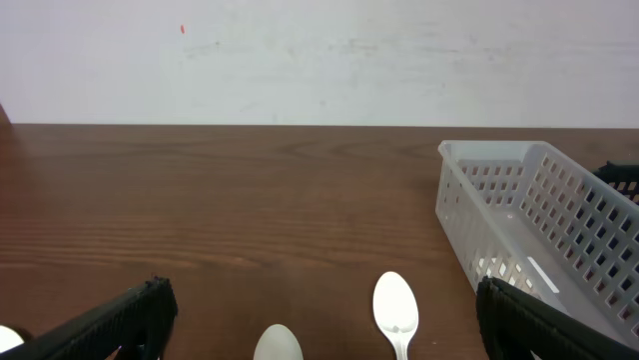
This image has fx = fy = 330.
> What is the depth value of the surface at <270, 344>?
25.1 cm
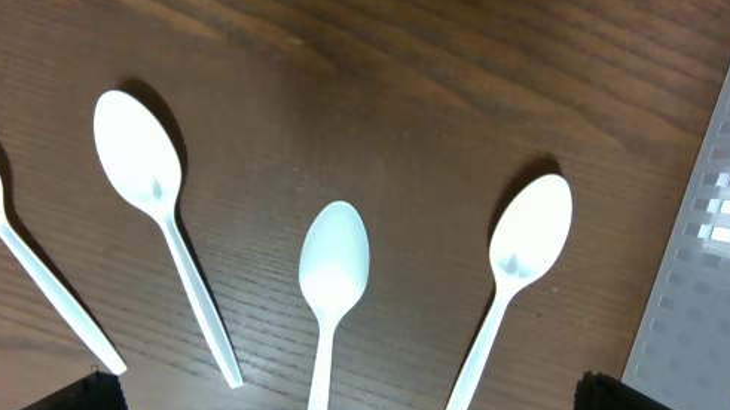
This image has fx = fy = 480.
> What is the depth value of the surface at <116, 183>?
24.2 cm
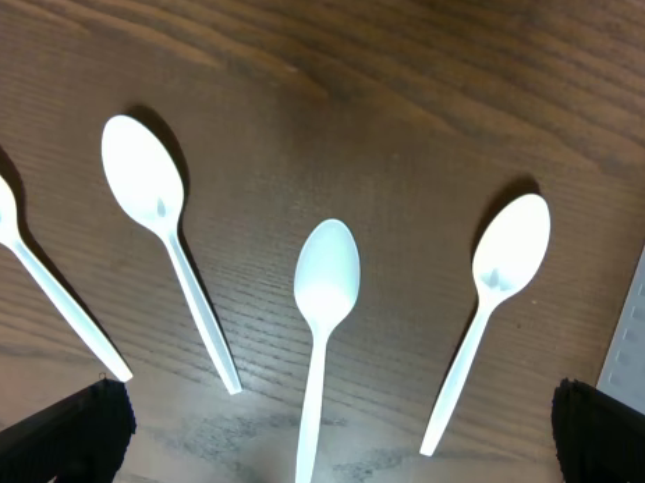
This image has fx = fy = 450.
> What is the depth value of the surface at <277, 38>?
24.9 cm
